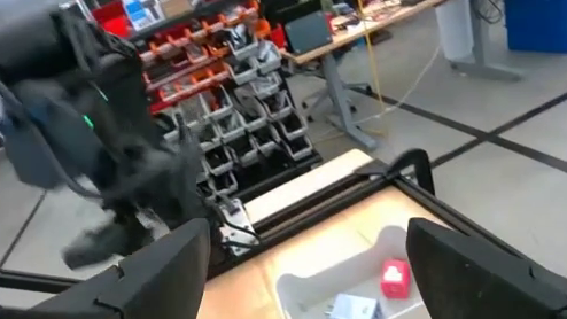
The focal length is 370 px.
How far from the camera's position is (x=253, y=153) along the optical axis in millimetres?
2302

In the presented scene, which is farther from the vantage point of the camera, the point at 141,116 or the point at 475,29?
the point at 475,29

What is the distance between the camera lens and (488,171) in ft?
6.438

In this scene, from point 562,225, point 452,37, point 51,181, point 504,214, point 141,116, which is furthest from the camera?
point 452,37

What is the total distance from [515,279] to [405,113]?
9.625 ft

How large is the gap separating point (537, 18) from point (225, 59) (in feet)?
7.798

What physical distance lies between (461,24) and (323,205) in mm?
2899

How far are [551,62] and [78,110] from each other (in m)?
3.306

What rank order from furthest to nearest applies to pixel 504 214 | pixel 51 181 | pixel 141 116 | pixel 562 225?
pixel 504 214
pixel 562 225
pixel 141 116
pixel 51 181

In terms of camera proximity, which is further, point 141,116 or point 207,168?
point 207,168

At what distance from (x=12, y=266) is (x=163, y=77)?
2028 mm

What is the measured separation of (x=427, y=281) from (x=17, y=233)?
158.28 inches

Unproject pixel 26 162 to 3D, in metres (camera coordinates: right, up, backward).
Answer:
(-0.195, -0.002, -0.272)

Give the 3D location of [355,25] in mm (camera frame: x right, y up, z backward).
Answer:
(443, 828, -2319)

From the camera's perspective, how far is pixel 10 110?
0.265 metres

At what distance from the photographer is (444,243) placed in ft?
0.282

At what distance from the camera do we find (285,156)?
7.913 ft

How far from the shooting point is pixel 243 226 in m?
0.739

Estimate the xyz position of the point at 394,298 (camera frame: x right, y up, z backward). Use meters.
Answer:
(0.152, -0.192, -0.505)

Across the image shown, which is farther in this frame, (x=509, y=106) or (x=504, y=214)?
(x=509, y=106)

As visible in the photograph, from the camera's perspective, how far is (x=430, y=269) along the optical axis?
0.302 ft

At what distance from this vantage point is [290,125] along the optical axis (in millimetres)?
2395

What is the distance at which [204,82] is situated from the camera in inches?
84.23
